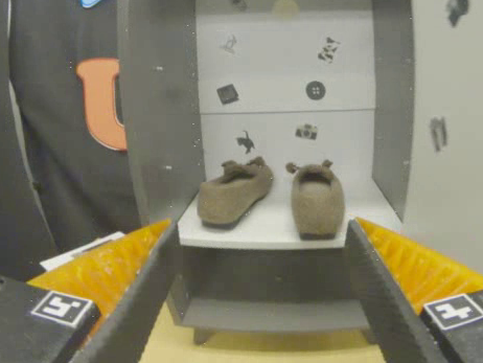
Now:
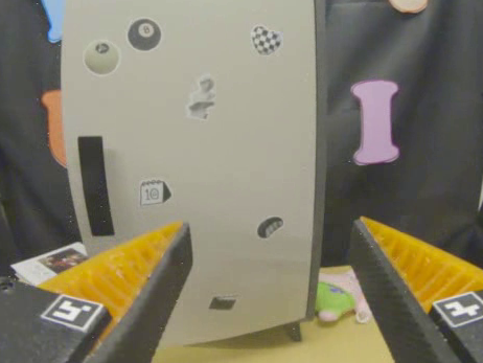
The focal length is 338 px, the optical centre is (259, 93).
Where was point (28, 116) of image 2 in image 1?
[63, 90]
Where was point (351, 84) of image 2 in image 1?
hidden
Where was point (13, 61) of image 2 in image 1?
[43, 31]
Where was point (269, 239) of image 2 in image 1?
hidden
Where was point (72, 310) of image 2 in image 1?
on the gripper
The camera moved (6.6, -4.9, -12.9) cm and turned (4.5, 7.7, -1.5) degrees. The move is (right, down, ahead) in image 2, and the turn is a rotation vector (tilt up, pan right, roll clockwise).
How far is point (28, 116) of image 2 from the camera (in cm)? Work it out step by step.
Same point in image 1: (63, 90)
Lens distortion: too large to triangulate
Depth ≈ 94.1 cm
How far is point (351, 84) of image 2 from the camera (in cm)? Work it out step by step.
Same point in image 1: hidden, so can't triangulate
Depth ≈ 109.1 cm
